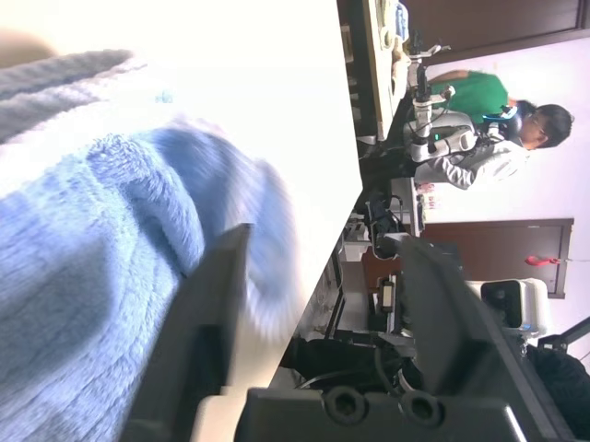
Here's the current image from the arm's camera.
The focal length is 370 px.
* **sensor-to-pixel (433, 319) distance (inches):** 3.9
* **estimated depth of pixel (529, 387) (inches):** 2.8
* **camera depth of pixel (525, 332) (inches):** 12.6
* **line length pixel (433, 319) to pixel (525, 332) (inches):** 11.2
